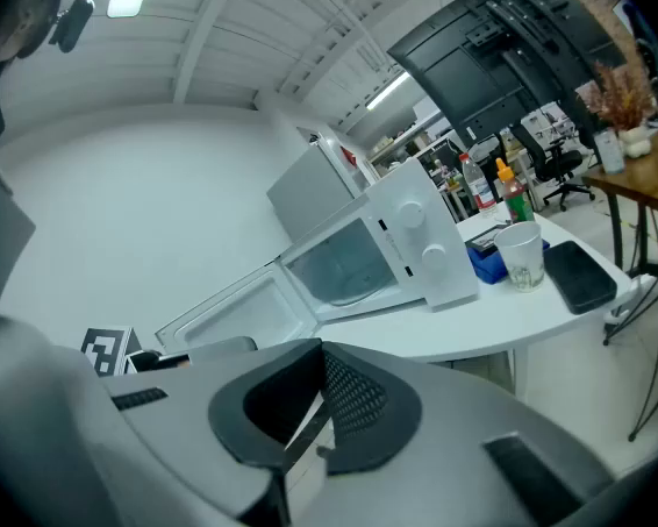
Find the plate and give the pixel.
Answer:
(356, 285)

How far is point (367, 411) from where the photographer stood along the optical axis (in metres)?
0.066

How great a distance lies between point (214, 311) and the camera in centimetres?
35.8

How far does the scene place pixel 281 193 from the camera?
109.5 cm

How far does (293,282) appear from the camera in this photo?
1.685 ft

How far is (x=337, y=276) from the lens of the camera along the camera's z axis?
26.17 inches

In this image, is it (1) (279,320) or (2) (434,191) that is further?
(1) (279,320)

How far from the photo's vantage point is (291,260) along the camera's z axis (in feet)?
1.669

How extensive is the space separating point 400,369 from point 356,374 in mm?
20

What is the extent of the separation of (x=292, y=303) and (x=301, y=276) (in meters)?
0.089

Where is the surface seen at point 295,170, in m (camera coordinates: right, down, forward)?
(-0.204, -0.569, 0.986)

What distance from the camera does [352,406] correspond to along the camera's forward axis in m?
0.075

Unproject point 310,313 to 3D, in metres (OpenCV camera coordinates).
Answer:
(-0.054, 0.151, 0.520)

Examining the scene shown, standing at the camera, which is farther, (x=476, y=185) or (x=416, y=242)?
(x=476, y=185)

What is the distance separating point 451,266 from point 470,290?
0.056 meters

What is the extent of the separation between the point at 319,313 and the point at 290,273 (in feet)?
0.487

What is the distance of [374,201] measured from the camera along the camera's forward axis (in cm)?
28.5

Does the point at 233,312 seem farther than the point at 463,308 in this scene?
Yes
